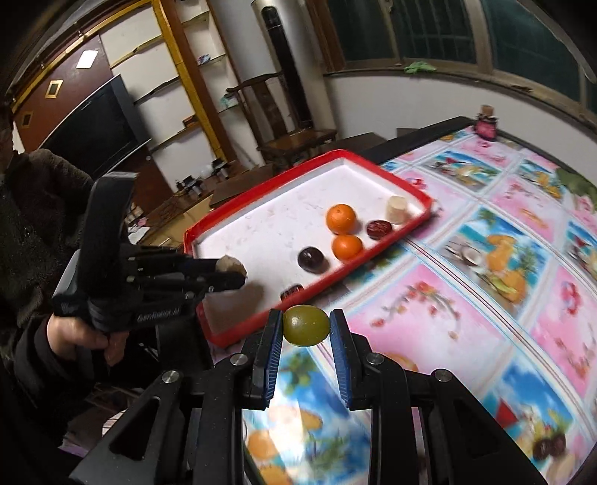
Range to point (158, 282)? Measure in metres. Reply in plain English.
About 0.153m.

quick check: point (367, 76) or the green round fruit at pixel (306, 324) closer to cam? Reply in plain English.
I'd say the green round fruit at pixel (306, 324).

From where the camera sits, does point (413, 146) lie nearer than point (192, 124)?
yes

Find the depth of point (429, 311). Measure in metres. Reply in plain English.
Roughly 0.189m from the viewpoint.

Point (413, 146) and the green round fruit at pixel (306, 324): distance? Measure in metres. Reply in plain English.
roughly 0.465m

Given point (205, 382) and point (217, 128), return the one farther from the camera. Reply in plain English.
It's point (217, 128).

Please estimate how far point (192, 124) lies from point (367, 76). Measure in metres. Reply in plain English.
It's about 1.458m.

